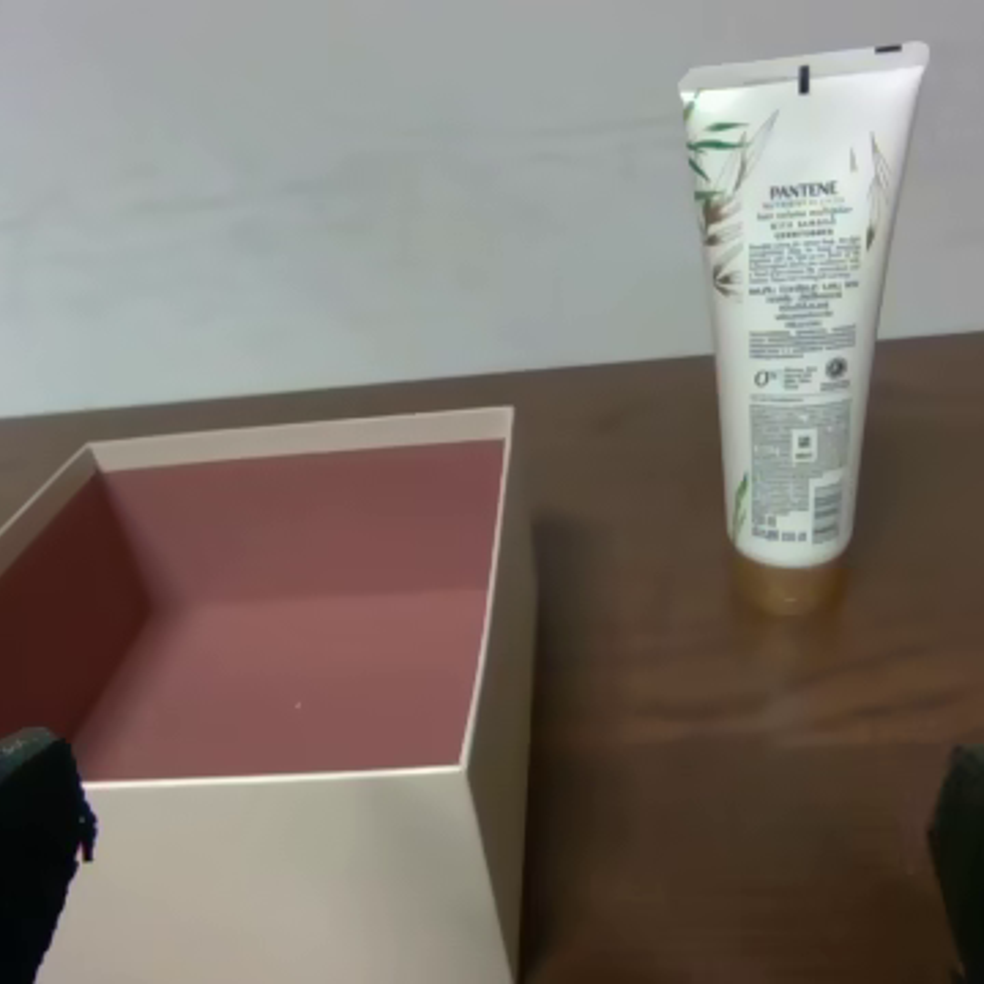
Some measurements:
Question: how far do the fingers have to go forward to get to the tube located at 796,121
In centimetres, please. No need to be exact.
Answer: 24 centimetres.

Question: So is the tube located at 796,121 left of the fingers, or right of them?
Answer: Right.

